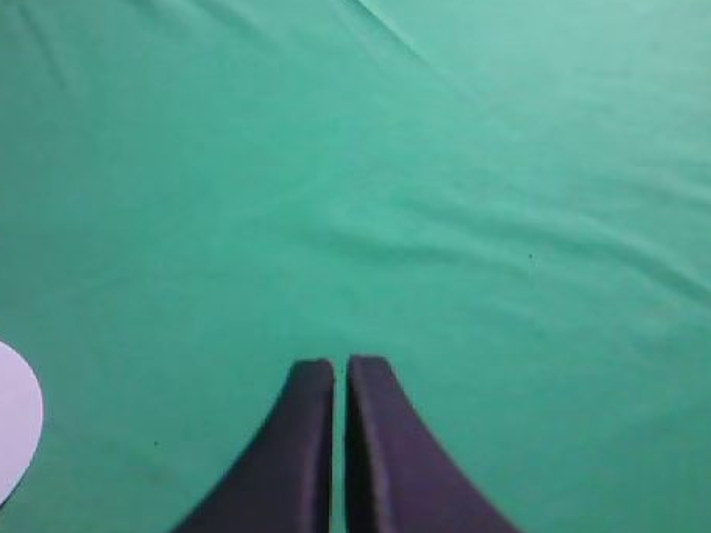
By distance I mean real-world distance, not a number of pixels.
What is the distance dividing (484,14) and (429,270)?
24.3 centimetres

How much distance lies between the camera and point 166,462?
0.346 m

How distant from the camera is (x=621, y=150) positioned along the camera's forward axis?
455mm

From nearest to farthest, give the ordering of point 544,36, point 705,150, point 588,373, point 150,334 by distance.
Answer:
point 588,373, point 150,334, point 705,150, point 544,36

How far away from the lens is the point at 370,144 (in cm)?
47.1

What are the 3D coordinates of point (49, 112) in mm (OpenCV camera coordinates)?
(-206, -103, 507)

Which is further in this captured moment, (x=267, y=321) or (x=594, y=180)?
(x=594, y=180)

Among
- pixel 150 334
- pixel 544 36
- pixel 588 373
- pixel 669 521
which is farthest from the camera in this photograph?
pixel 544 36

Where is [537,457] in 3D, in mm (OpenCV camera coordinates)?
(78, 81, 340)

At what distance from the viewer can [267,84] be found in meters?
0.515

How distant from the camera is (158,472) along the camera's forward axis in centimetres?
34.3

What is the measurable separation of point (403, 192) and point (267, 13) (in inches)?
8.56

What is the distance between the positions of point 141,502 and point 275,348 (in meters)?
0.092

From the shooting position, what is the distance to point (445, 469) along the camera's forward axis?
8.8 centimetres

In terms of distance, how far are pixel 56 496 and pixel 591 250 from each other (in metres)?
0.285

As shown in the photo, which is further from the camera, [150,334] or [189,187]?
[189,187]

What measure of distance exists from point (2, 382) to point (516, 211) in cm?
28.0

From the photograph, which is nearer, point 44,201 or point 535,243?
point 535,243

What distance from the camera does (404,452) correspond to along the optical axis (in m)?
0.090

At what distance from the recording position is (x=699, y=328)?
37.6cm

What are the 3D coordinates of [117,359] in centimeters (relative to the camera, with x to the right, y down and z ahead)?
(-11.8, 4.6, 38.1)

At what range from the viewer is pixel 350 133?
47.8 centimetres

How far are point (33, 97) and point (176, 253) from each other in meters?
0.191
